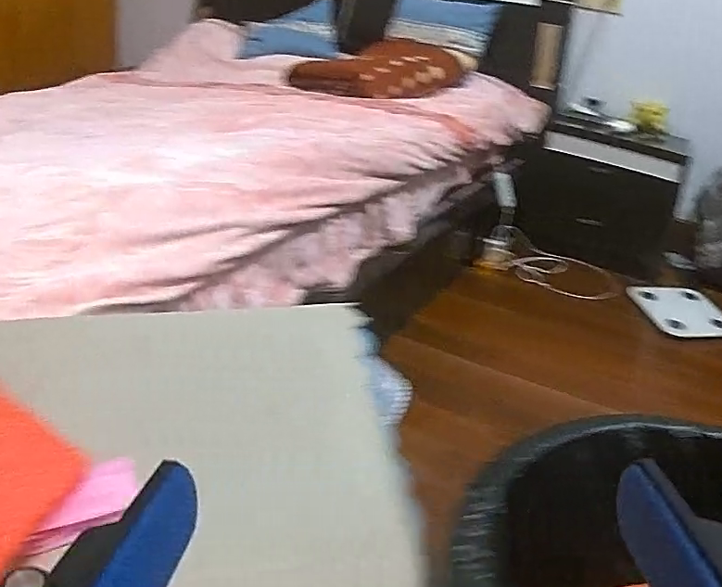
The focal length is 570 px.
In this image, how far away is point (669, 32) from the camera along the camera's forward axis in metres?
1.74

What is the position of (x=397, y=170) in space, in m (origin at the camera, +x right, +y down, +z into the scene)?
(0.076, -0.268, 1.218)

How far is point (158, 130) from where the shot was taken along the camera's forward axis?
1.14m

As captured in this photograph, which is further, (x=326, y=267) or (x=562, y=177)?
(x=562, y=177)

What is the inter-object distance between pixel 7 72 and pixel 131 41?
0.86m

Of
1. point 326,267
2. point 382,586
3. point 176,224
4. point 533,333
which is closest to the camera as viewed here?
point 382,586

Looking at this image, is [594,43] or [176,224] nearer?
[176,224]

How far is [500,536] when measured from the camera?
0.987ft

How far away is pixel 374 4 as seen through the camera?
2.23 metres

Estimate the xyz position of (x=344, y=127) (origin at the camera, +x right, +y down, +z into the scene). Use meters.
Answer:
(-0.041, -0.371, 1.243)

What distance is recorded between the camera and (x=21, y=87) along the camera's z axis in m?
2.81

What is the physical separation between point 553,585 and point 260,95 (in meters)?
1.51

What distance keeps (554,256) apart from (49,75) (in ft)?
10.01

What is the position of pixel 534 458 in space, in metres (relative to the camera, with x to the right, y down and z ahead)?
(0.113, 0.108, 0.350)

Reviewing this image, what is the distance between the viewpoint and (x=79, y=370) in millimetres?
429

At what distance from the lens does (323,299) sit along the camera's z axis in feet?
3.49

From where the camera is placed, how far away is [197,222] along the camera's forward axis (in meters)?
0.81

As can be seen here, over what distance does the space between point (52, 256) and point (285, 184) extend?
435 millimetres

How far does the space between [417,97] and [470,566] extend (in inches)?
62.79

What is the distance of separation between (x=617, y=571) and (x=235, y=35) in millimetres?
2590

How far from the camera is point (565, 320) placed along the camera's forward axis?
1538 mm

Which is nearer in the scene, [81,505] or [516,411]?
[81,505]

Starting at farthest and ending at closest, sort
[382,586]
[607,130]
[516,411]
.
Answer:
[607,130]
[516,411]
[382,586]
